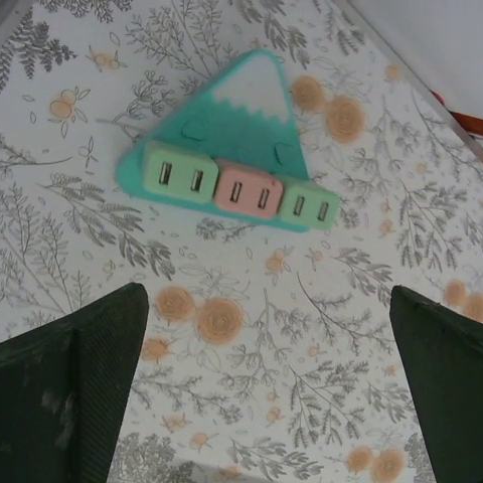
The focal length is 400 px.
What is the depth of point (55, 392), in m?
0.087
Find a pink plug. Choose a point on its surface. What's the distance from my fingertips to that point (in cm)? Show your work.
Where the fingertips would meet: at (267, 292), depth: about 14.9 cm
Pink plug: at (249, 191), depth: about 23.8 cm
Ahead = object depth - fingertip depth = 23.8 - 14.9 = 8.9 cm
Right of the fingertips: about -1.0 cm
Down from the fingertips: about -4.9 cm
Straight-line distance = sqrt(ahead^2 + right^2 + down^2) = sqrt(8.9^2 + (-1.0)^2 + (-4.9)^2) = 10.2 cm
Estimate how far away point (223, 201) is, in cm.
23.5
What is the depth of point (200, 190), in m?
0.228
